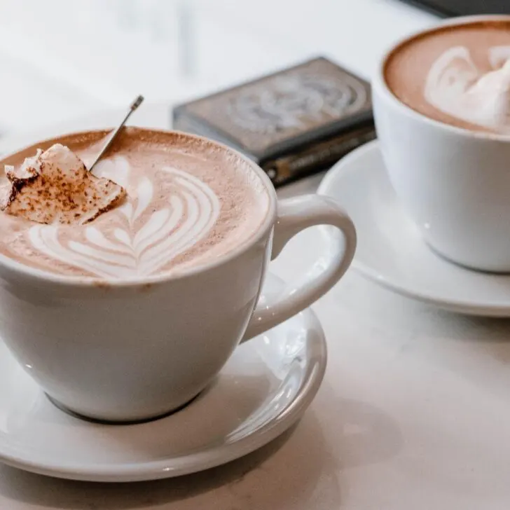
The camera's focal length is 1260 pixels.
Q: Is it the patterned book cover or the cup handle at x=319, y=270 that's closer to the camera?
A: The cup handle sits closer.
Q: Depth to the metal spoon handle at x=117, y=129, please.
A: 0.429 metres or so.
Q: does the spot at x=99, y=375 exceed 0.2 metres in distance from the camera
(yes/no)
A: Yes.
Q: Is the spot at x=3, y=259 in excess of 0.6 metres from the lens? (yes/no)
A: No.
